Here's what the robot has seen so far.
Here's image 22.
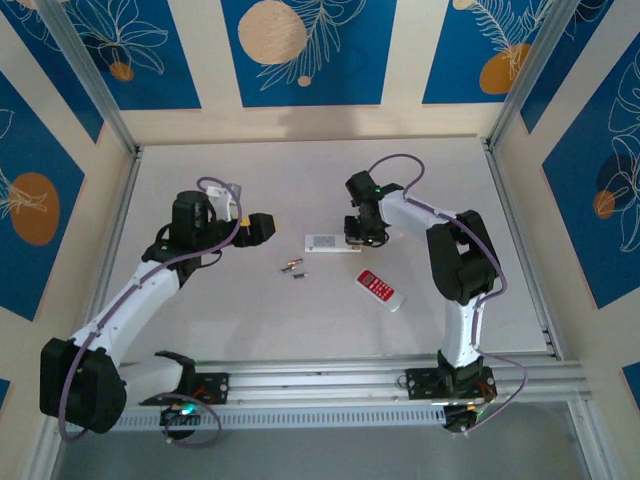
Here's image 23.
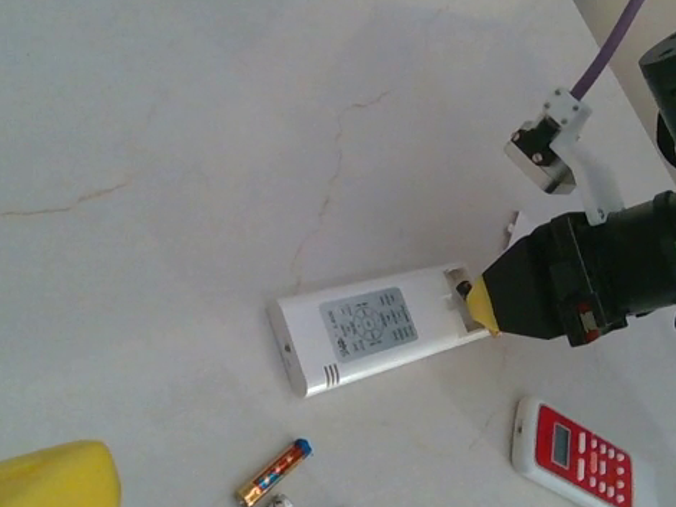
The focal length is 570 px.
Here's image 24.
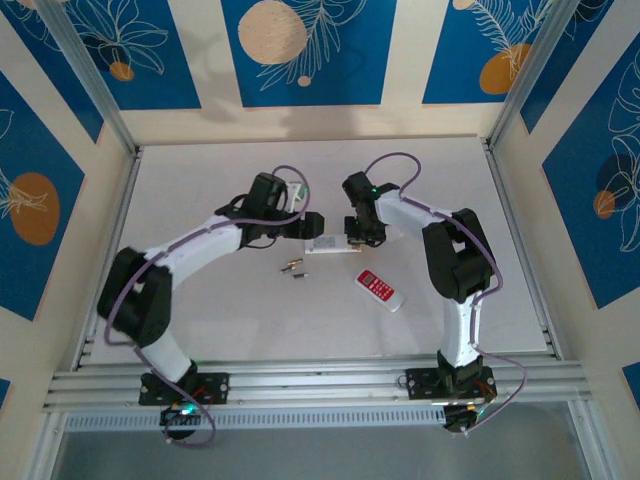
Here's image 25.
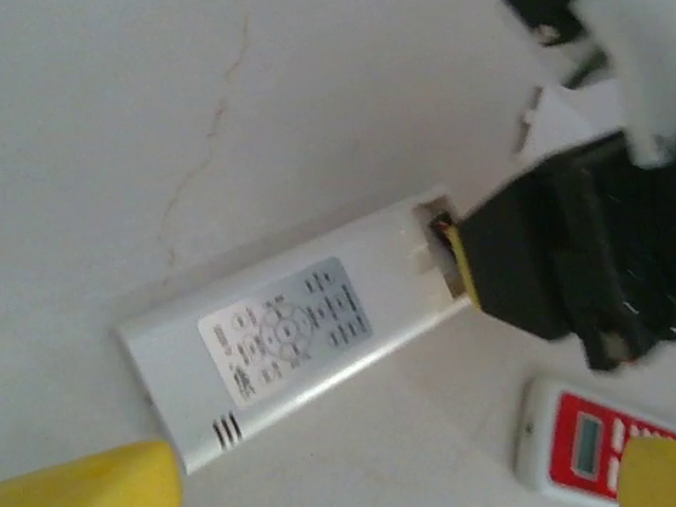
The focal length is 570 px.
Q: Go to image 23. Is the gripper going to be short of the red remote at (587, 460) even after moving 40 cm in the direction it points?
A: No
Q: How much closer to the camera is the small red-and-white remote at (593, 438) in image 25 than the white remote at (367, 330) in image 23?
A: 4.9 cm
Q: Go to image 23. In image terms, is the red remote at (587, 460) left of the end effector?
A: No
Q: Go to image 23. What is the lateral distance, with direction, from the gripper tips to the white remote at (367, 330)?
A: Left: 1.6 cm
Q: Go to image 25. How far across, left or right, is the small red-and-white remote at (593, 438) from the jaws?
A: Right: 9.7 cm
